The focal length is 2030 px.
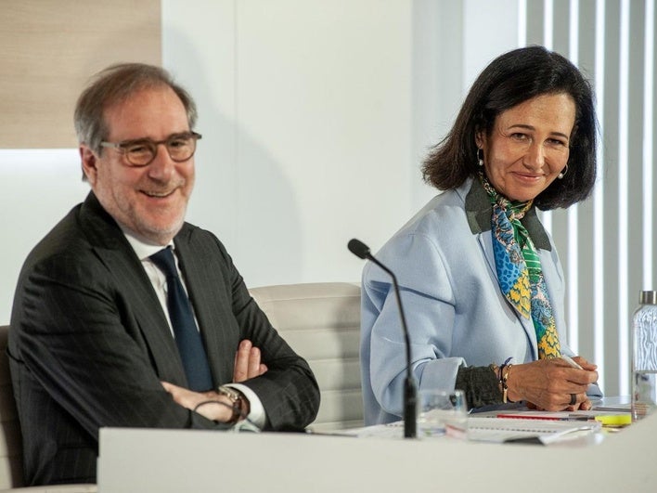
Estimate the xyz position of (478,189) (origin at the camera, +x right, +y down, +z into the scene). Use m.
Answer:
(0.42, -0.16, 5.63)

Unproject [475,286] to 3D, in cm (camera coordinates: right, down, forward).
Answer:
(38, 10, 527)

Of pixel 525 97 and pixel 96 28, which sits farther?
pixel 96 28

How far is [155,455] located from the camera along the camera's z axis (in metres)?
3.10

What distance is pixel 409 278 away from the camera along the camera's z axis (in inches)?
206

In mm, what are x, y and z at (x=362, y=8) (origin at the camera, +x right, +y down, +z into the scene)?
(144, -1007, 8610)

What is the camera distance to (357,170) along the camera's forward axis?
8696 millimetres

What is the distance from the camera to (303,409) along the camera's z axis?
4910 millimetres

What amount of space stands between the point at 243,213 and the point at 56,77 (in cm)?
121

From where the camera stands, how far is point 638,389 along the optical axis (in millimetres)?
4362

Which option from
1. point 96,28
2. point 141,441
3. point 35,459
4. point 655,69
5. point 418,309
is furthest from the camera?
point 655,69

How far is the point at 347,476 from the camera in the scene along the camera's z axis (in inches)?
117

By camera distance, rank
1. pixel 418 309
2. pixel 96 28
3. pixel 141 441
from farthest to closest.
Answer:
pixel 96 28 > pixel 418 309 > pixel 141 441

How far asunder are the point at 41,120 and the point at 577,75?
2.34 m

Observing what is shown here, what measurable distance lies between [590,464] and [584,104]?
307 centimetres

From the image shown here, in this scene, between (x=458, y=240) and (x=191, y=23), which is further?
(x=191, y=23)

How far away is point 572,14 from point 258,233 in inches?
69.1

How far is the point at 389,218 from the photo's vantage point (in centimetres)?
886

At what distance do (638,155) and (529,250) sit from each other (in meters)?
3.26

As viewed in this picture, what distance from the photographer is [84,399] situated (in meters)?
4.18

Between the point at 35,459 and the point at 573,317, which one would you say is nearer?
the point at 35,459

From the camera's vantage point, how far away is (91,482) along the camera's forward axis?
167 inches

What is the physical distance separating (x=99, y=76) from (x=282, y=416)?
91 centimetres
